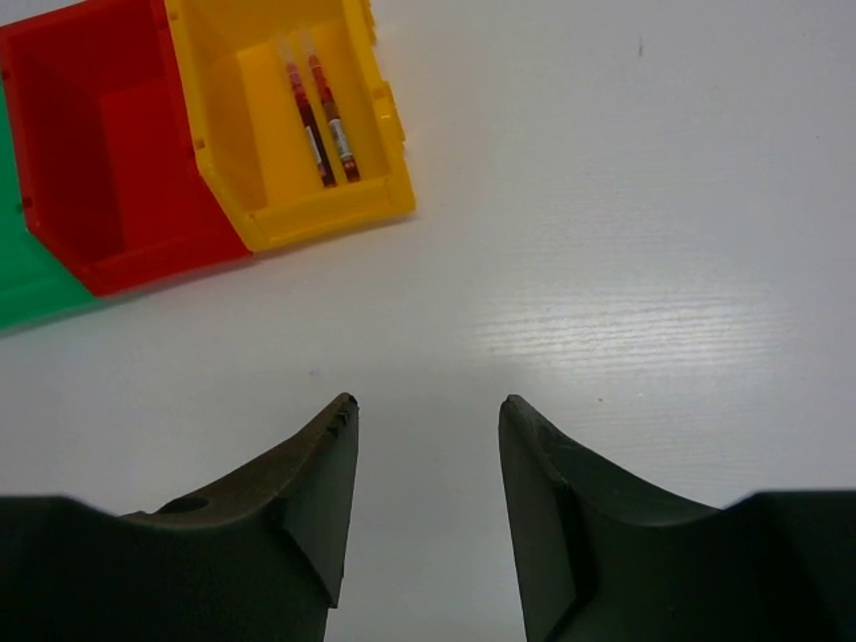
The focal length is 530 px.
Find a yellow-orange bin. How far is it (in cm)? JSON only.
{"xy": [254, 150], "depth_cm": 38.4}
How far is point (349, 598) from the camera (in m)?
0.36
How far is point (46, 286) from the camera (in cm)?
35.7
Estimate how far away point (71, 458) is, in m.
0.39
